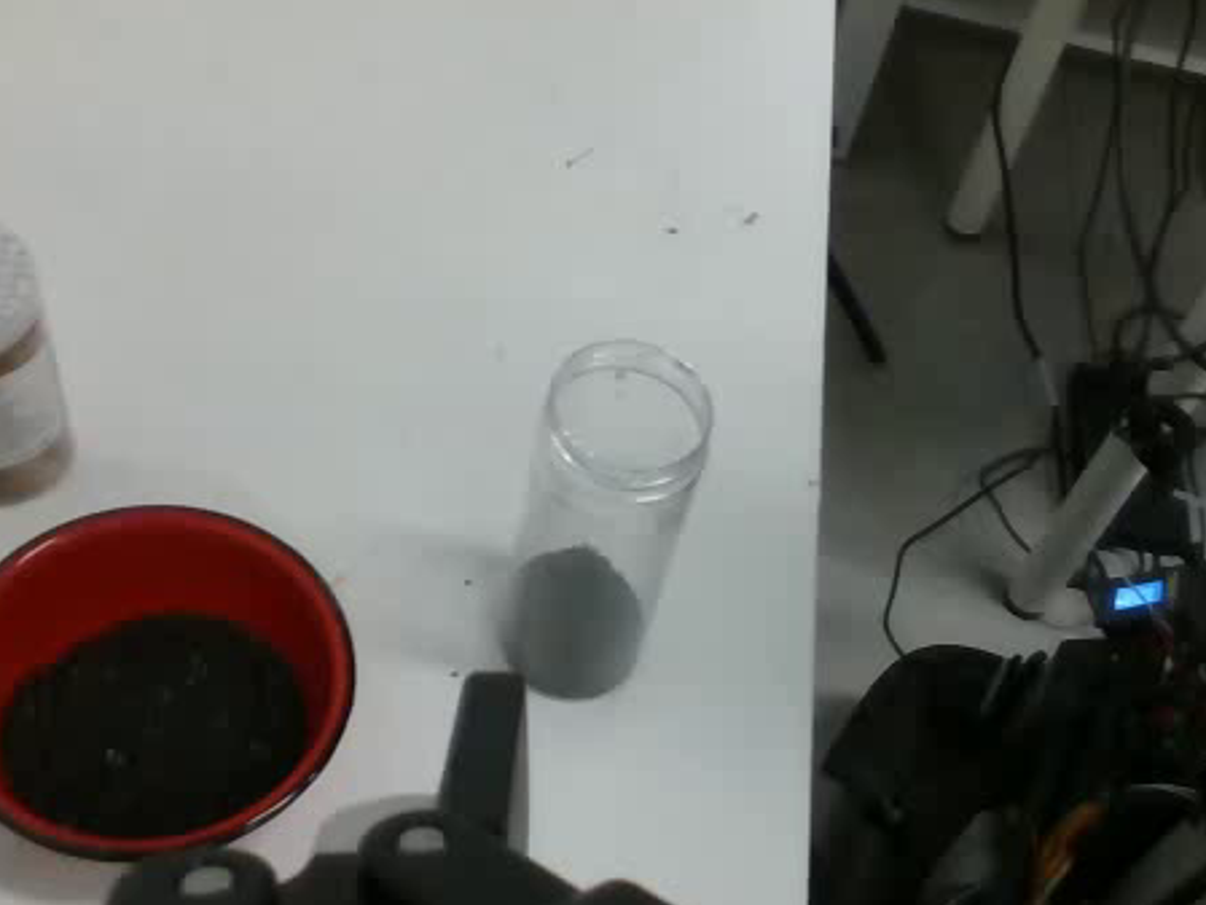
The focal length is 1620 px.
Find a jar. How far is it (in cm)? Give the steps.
Location: (624, 441)
Opposite edges: (528, 503), (677, 537)
Apparent size = √((677 - 528)² + (537 - 503)²) = 153 px
Real size ≈ 6.0 cm
Distance from the camera = focal length × real size / apparent size = 1620 × 6.0 / 153 = 63.5 cm
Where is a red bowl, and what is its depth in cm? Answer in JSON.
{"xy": [127, 562], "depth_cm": 68.5}
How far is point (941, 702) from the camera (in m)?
1.19
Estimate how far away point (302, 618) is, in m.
0.68
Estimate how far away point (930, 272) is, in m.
1.65
